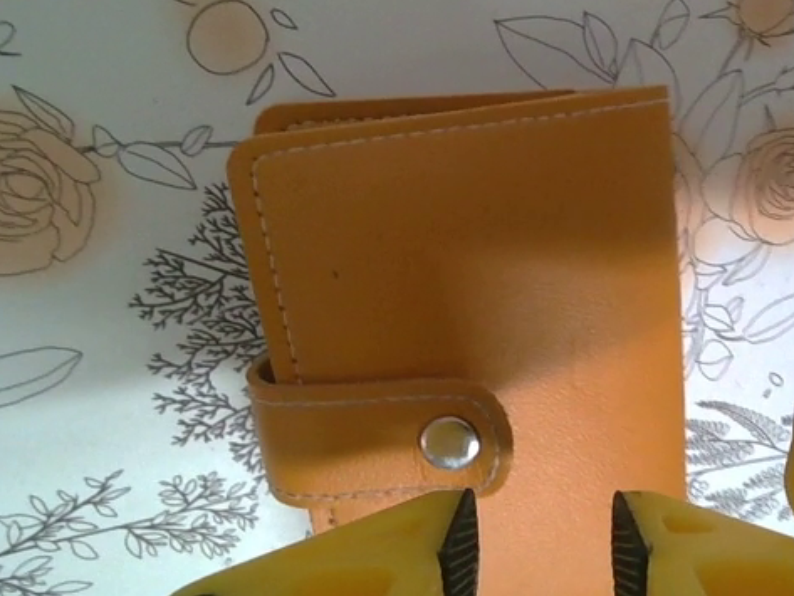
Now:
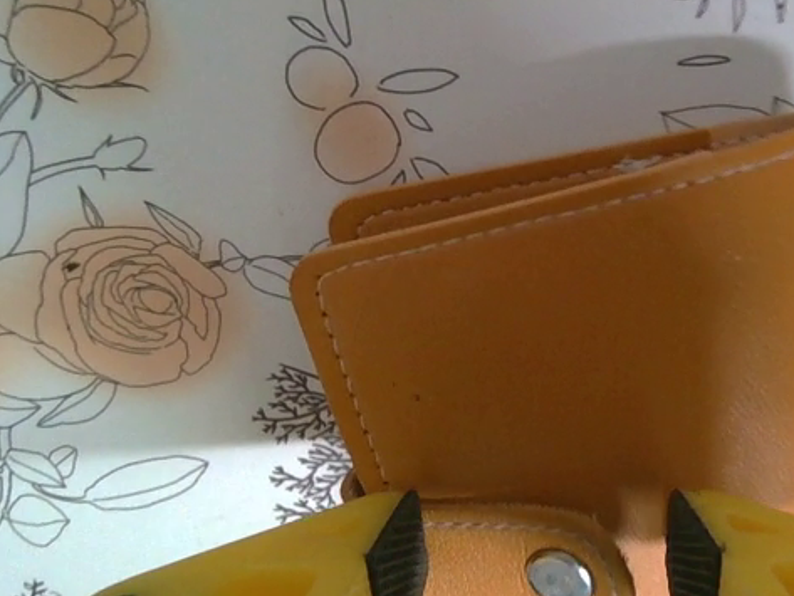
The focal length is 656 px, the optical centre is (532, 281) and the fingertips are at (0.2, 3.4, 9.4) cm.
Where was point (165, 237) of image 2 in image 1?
[35, 122]
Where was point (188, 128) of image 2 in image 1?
[59, 16]
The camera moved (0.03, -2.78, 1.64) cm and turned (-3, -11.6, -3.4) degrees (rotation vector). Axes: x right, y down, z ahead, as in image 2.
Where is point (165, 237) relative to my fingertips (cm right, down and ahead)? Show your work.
In image 1: (35, 122)
Lens distortion: small
Corrected for the turn = (35, 122) rotated by (3, 11.6, 3.4) degrees = (223, 83)
Shift in y = 83 - 237 = -154 px
Pixels from centre = 83 - 281 = -198 px
Depth = (focal length * move down - pixels from centre * move ahead) / shift = (656 * (-2.78) - (-198) * 1.64) / (-154) = (-1823.68 - (-324.72)) / (-154) = -1498.96 / (-154) = 9.7 cm
Right of the camera = (x - centre x) * depth / focal length = (165 - 532) * 9.7 / 656 = -5.4 cm
Down from the camera = (y - centre y) * depth / focal length = (237 - 281) * 9.7 / 656 = -0.7 cm
From the fingertips = (right, down, depth) - fingertips = (-5.4, -0.7, 9.7) - (0.2, 3.4, 9.4) = (-5.6, -4.1, 0.3) cm
Is that point where the fingertips would close? no
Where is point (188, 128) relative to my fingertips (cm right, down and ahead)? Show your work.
In image 1: (59, 16)
Lens distortion: small
Corrected for the turn = (59, 16) rotated by (3, 11.6, 3.4) degrees = (245, -15)
Shift in y = -15 - 128 = -143 px
Pixels from centre = -15 - 281 = -296 px
Depth = (focal length * move down - pixels from centre * move ahead) / shift = (656 * (-2.78) - (-296) * 1.64) / (-143) = (-1823.68 - (-485.44)) / (-143) = -1338.24 / (-143) = 9.4 cm
Right of the camera = (x - centre x) * depth / focal length = (188 - 532) * 9.4 / 656 = -4.9 cm
Down from the camera = (y - centre y) * depth / focal length = (128 - 281) * 9.4 / 656 = -2.2 cm
From the fingertips = (right, down, depth) - fingertips = (-4.9, -2.2, 9.4) - (0.2, 3.4, 9.4) = (-5.1, -5.6, 0.0) cm
Is that point where the fingertips would close? no
